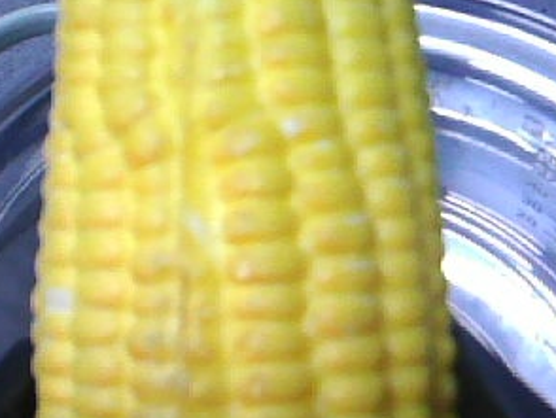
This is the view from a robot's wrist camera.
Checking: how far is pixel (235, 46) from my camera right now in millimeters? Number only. 92
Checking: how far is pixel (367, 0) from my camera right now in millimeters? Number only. 100
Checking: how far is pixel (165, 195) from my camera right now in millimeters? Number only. 88
